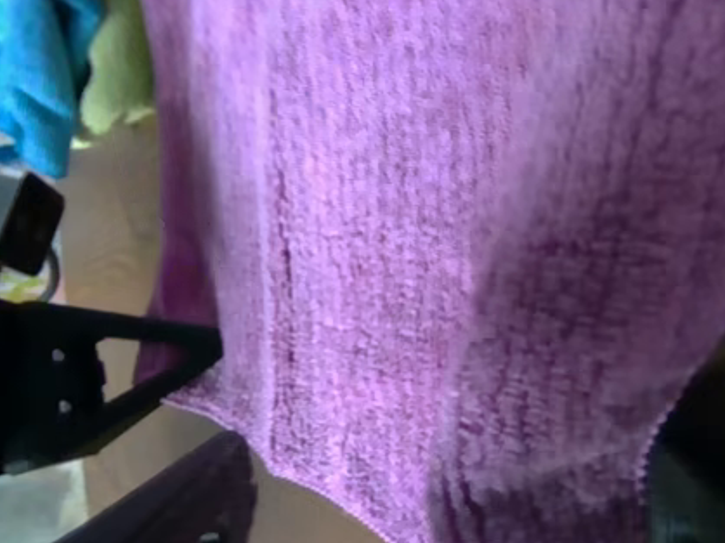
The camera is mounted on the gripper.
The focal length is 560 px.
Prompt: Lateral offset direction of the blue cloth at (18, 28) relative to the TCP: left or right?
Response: Left

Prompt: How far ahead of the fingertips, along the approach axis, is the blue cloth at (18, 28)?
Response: Around 10.1 inches

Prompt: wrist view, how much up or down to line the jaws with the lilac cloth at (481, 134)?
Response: Up by 1.8 inches

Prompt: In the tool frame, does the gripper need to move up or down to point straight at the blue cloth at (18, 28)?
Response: Up

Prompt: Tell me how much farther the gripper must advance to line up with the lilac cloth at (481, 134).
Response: Around 2.1 inches

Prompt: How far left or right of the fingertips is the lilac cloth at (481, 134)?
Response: Right by 0.4 inches

